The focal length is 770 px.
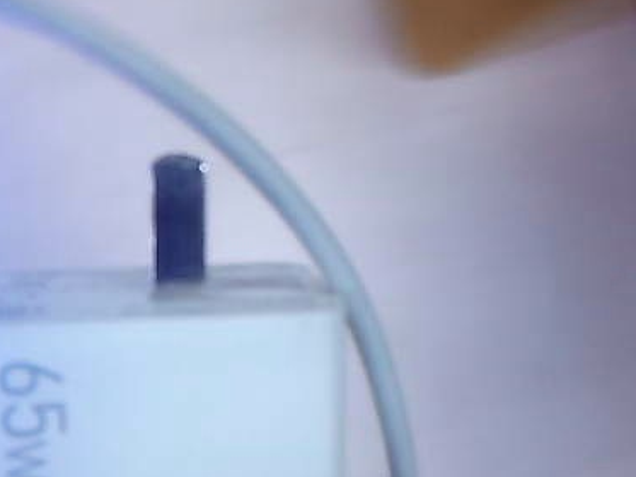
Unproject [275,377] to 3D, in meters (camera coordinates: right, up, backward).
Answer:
(-0.004, -0.014, -0.079)

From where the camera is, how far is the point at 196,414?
0.078 m

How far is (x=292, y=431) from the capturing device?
8.1 cm

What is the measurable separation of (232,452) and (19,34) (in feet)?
0.622

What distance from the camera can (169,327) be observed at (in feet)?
0.251

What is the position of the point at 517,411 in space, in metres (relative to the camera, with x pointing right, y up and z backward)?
(0.064, -0.056, -0.259)

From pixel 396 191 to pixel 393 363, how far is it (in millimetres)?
55

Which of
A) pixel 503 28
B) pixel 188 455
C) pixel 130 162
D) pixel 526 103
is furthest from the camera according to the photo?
pixel 526 103

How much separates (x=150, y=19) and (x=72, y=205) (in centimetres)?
6.2

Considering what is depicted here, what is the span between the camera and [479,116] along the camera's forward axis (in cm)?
25.9

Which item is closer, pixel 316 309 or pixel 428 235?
pixel 316 309

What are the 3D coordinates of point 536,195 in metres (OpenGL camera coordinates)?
(0.070, 0.014, -0.262)

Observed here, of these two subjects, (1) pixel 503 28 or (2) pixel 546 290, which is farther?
(2) pixel 546 290

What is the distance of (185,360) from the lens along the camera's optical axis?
7.7 cm

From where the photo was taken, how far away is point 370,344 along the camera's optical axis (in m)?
0.249

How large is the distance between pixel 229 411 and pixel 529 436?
0.202 metres

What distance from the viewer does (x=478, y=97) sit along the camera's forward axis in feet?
0.848

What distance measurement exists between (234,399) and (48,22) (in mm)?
188

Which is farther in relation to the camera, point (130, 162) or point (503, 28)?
point (130, 162)

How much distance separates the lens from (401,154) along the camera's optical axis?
0.830ft

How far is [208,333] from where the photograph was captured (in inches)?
3.04

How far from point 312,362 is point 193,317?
0.013 meters

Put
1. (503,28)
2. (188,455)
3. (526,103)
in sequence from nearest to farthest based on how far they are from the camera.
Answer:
1. (188,455)
2. (503,28)
3. (526,103)
